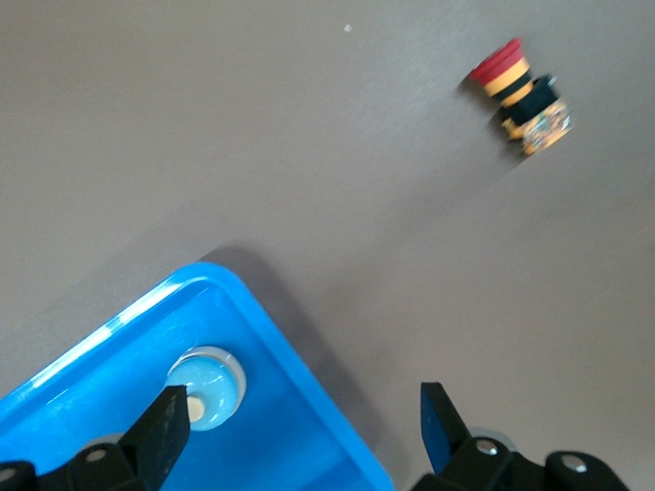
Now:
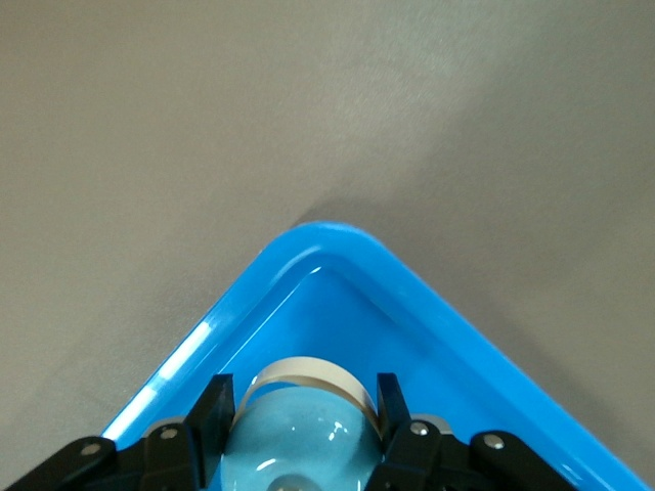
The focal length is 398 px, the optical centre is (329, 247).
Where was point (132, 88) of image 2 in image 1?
[120, 151]
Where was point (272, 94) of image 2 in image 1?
[206, 174]
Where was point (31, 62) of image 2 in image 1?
[61, 122]
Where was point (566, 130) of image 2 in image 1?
[384, 235]
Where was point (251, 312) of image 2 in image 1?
[160, 306]
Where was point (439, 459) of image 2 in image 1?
on the gripper
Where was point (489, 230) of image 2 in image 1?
[325, 286]
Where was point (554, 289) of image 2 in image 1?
[359, 332]
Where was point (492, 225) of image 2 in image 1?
[328, 283]
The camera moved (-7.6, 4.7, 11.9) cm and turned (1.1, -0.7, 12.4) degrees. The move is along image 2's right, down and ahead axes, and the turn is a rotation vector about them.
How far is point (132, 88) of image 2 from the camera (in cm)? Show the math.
Match in image 1: (120, 151)
Lens distortion: small
Corrected for the turn = (120, 151) rotated by (-1.1, 0.7, -12.4) degrees = (112, 206)
Disparity in y = 206 − 88 = 118 px
Pixels from centre = 206 − 247 = -41 px
Depth = (focal length × move down − pixels from centre × move ahead) ÷ disparity = (398 × 4.7 − (-41) × 11.9) ÷ 118 = (1870.6 − (-487.9)) ÷ 118 = 2358.5 ÷ 118 = 20.0 cm
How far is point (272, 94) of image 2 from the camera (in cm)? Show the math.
Match in image 1: (206, 174)
Lens distortion: small
Corrected for the turn = (206, 174) rotated by (-1.1, 0.7, -12.4) degrees = (200, 209)
Disparity in y = 209 − 94 = 115 px
Pixels from centre = 209 − 247 = -38 px
Depth = (focal length × move down − pixels from centre × move ahead) ÷ disparity = (398 × 4.7 − (-38) × 11.9) ÷ 115 = (1870.6 − (-452.2)) ÷ 115 = 2322.8 ÷ 115 = 20.2 cm
